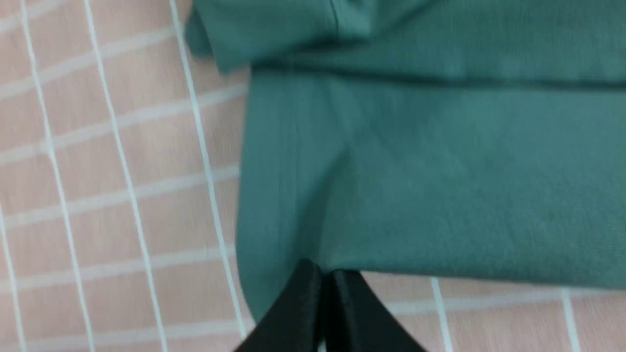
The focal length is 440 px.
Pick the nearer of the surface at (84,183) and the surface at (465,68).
The surface at (465,68)

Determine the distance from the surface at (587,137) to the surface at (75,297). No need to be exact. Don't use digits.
Two hundred sixty-four millimetres

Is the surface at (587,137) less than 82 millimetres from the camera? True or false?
False

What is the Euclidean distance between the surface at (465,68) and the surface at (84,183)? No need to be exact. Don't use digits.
Two hundred three millimetres

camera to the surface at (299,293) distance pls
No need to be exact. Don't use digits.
Ninety-five millimetres

